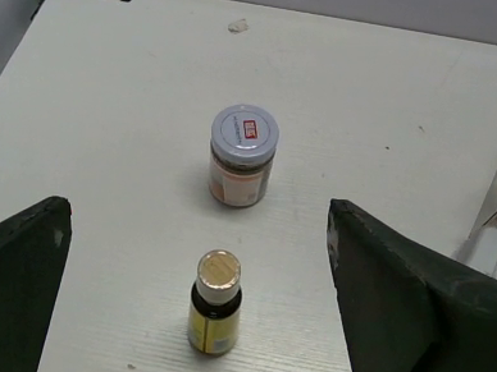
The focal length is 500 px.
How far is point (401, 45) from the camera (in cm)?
66.5
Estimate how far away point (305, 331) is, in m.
0.451
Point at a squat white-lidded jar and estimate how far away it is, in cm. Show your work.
Position in the image: (245, 134)
Opposite edges: (211, 154), (273, 156)
Apparent size = sqrt((273 - 211)^2 + (156 - 154)^2) = 62 px
Actual size: about 5.6 cm
Depth = focal length * actual size / apparent size = 500 * 5.6 / 62 = 45.2 cm
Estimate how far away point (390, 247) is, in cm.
10.1
